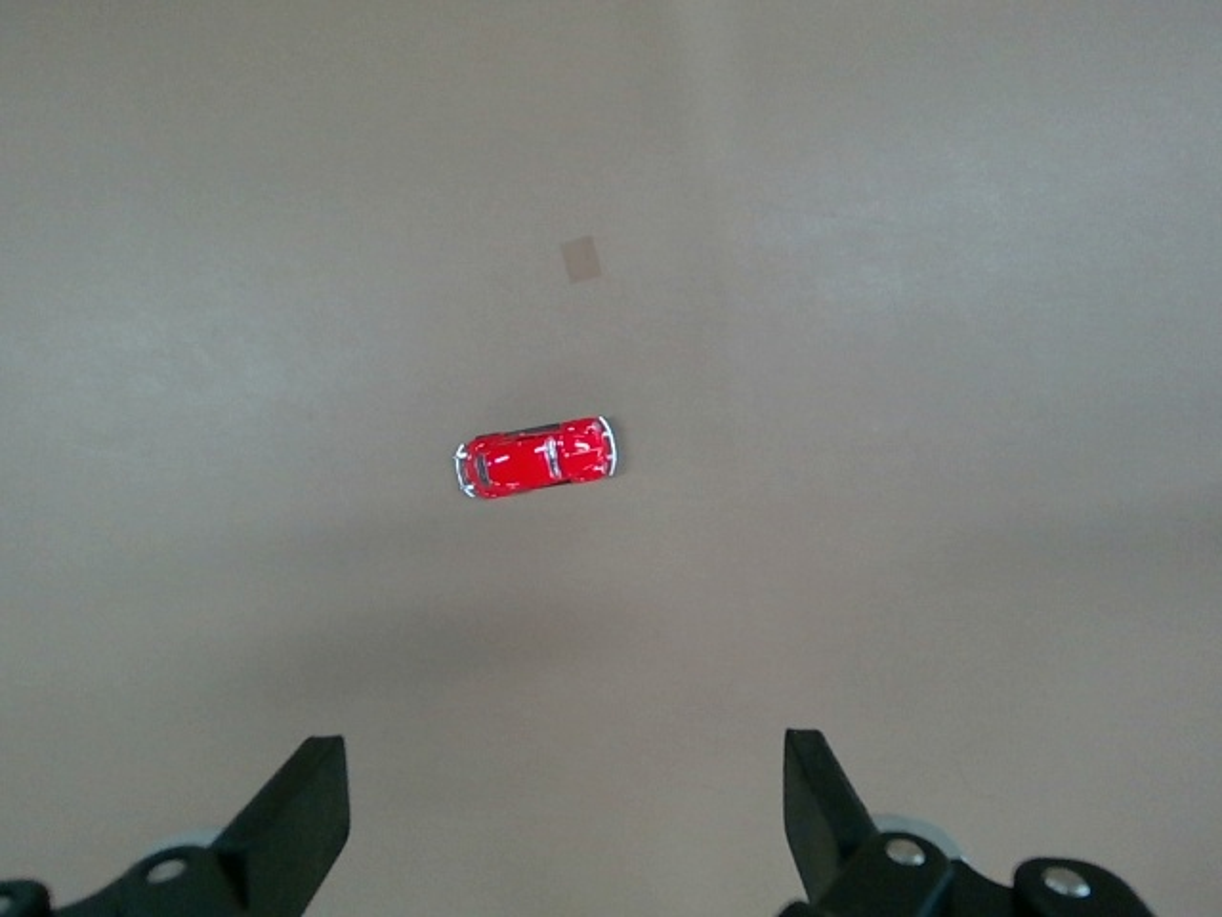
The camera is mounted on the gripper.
Set the gripper width for the toy car: how wide is it? Tell me briefly.
The real width of the toy car is roughly 1.6 inches.
Where along the depth axis is the toy car, counting from the camera? Tell me briefly.
The distance from the camera to the toy car is 20.5 inches.
Longest side of the toy car — how long? Tell me briefly.
The object referred to as the toy car is roughly 4.7 inches long.
